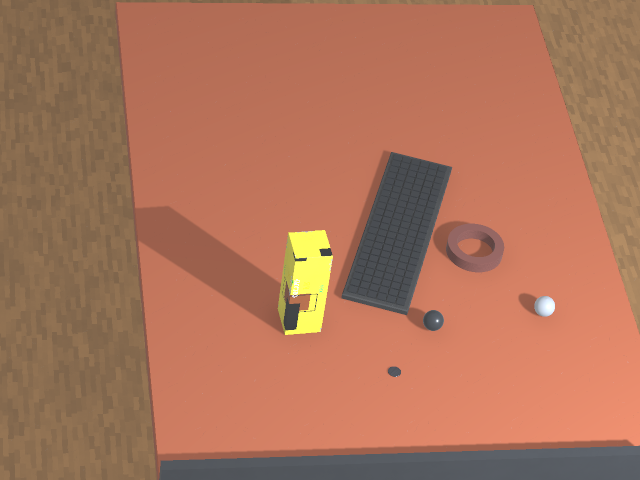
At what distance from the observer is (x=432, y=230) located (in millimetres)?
3983

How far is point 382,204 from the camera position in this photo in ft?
13.170

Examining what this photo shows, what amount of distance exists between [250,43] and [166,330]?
875mm

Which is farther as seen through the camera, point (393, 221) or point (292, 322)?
point (393, 221)

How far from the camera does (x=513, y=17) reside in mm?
4526

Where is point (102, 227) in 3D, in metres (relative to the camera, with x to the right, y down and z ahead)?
(-0.529, -0.030, 4.874)

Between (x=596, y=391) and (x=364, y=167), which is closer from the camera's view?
(x=596, y=391)

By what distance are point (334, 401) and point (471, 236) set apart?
0.532m

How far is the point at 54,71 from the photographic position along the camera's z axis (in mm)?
5268

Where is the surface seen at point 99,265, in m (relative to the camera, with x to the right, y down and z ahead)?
(-0.526, 0.061, 4.782)

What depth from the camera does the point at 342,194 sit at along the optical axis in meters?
4.047

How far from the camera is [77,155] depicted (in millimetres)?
5047

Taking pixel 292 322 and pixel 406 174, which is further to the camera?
pixel 406 174

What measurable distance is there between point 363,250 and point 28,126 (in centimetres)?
148.1

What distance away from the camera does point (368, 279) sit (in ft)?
12.662

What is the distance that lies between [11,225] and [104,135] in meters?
0.404

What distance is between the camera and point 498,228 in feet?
13.209
